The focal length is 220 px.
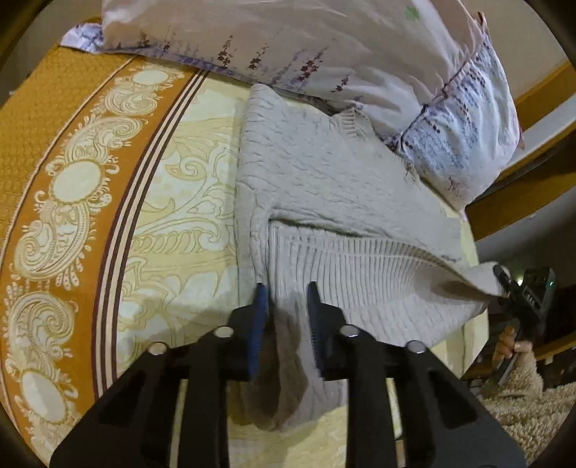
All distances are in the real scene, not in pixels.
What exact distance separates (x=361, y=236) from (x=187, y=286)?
0.500 feet

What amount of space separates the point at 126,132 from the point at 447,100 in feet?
1.587

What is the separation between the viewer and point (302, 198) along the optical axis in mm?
176

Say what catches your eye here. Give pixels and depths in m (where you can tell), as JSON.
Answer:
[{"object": "yellow patterned bedspread", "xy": [187, 202], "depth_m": 0.142}, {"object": "small grey cable-knit sweater", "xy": [324, 187]}]

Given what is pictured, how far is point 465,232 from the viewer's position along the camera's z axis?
54.5 cm

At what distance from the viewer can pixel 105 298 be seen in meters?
0.091

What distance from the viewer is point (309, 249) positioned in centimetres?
16.6

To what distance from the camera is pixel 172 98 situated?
0.168 metres

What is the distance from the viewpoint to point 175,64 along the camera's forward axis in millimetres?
189

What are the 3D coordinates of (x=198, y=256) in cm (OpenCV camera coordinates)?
(-5.5, 1.4, 13.2)

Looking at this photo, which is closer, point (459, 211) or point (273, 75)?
point (273, 75)

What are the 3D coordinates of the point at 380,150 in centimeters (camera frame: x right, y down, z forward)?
(15.5, -13.9, 32.8)

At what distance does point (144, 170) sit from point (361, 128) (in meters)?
0.283

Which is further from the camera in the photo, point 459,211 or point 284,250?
point 459,211

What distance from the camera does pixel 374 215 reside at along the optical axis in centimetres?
22.3

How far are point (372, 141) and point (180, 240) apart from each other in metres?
0.312

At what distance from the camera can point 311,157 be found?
0.210m

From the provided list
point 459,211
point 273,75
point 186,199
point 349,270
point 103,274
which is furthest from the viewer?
point 459,211
